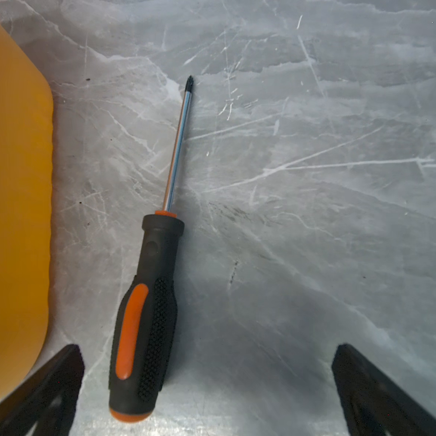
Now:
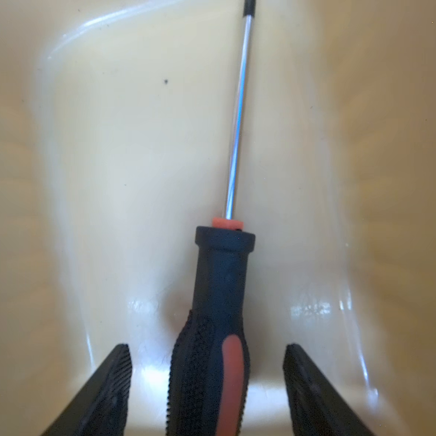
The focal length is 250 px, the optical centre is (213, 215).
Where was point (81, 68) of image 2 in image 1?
out of view
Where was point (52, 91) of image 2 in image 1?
out of view
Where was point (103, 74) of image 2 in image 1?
out of view
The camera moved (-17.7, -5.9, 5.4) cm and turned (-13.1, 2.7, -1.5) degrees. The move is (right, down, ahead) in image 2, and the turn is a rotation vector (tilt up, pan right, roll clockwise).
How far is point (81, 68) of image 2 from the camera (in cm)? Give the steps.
In image 1: out of view, so can't triangulate
Depth ≈ 12.3 cm
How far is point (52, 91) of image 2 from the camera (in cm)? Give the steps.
In image 1: out of view, so can't triangulate
Depth ≈ 12.4 cm
